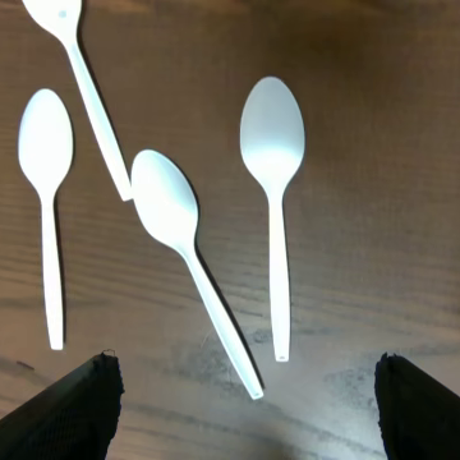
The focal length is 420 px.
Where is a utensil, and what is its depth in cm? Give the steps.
Position in the image: (272, 132)
Edges: (272, 77), (272, 335)
Size in the image = 335 - 77 = 258 px
Physical size ~ 15.5 cm
Distance = focal length * physical size / size in the image = 420 * 15.5 / 258 = 25.2 cm
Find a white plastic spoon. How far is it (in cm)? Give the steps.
Position in the image: (45, 129)
Edges: (45, 90), (45, 308)
Size in the image = 308 - 90 = 218 px
Physical size ~ 14.2 cm
Distance = focal length * physical size / size in the image = 420 * 14.2 / 218 = 27.4 cm
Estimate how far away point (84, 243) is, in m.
0.268
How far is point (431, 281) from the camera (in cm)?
24.0
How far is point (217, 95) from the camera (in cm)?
24.5
